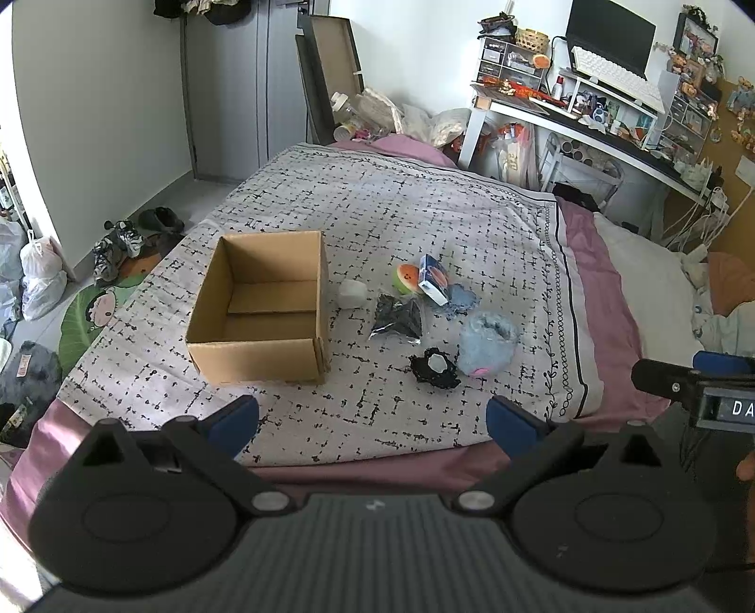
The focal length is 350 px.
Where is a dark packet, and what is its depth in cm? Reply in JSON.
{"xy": [398, 318], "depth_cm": 46.3}
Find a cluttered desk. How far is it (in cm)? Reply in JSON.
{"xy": [590, 123], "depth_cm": 80.1}
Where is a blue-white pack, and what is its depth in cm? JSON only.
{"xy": [433, 278], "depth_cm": 49.6}
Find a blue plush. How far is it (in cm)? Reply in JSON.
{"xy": [489, 344], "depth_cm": 40.7}
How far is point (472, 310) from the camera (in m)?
0.52
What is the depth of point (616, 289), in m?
0.57
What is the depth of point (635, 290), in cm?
63.2
